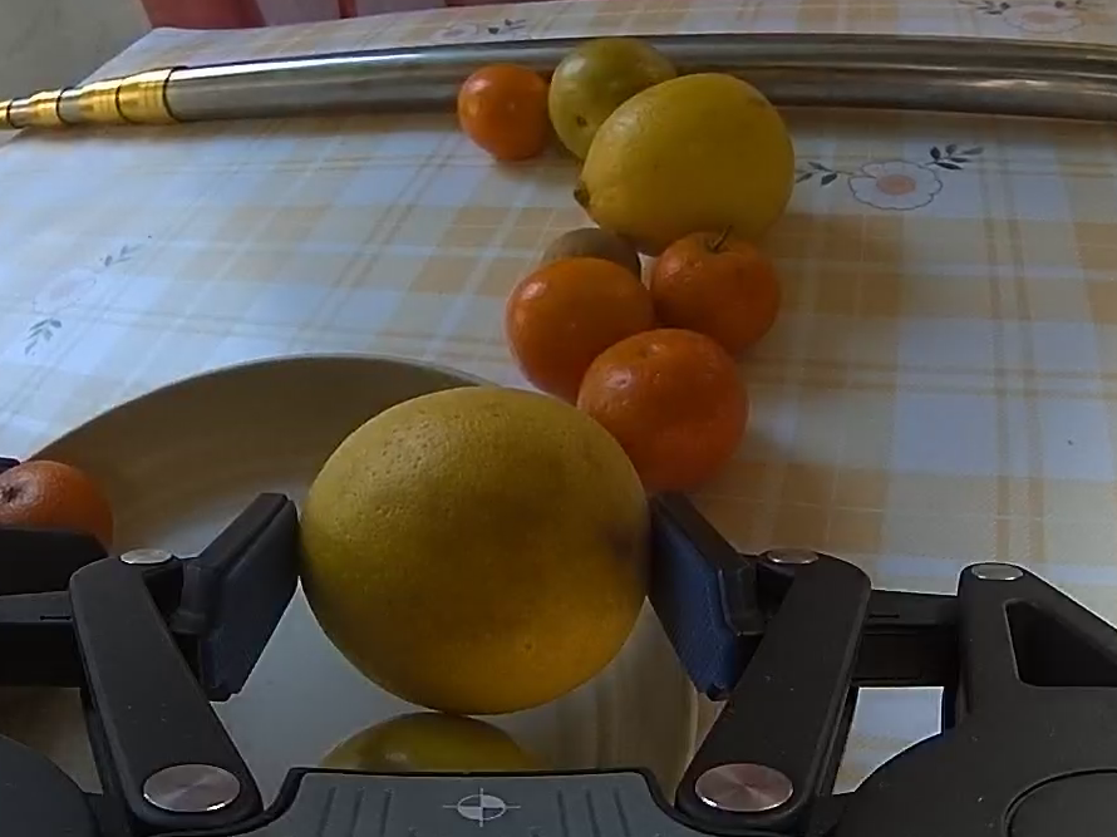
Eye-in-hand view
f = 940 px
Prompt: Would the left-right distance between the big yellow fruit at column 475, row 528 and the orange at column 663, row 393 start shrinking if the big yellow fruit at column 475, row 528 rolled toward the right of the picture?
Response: Yes

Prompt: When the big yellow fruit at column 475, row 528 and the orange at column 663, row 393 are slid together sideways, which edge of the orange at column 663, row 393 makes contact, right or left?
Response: Left

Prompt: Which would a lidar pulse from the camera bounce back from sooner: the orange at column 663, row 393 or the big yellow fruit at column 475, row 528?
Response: The big yellow fruit

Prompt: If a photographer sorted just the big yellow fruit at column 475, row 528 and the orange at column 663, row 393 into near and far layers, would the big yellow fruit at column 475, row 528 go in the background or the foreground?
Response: The foreground

